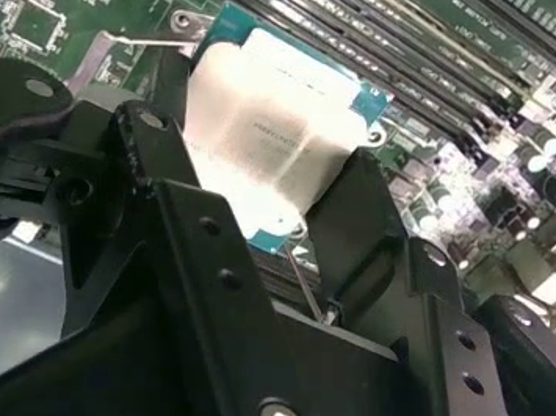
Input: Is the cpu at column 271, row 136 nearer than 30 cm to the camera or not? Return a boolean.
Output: True
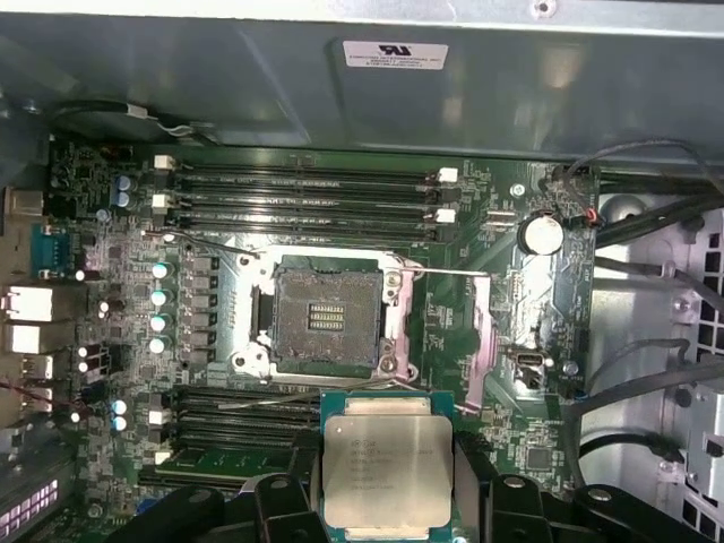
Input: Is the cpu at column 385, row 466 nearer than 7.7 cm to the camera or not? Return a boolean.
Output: False
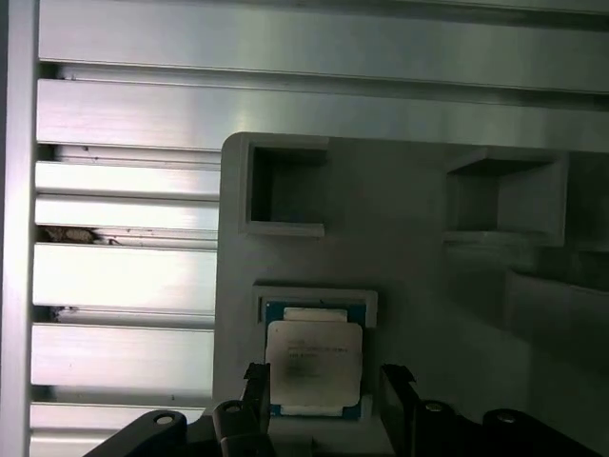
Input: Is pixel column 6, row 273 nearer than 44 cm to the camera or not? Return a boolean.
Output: True
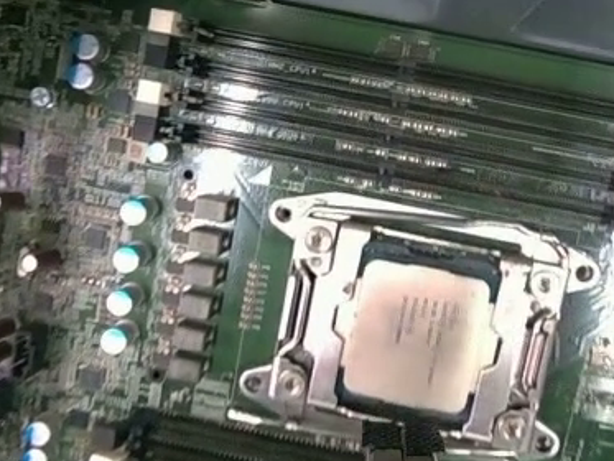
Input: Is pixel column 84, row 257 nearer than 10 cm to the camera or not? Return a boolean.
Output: False
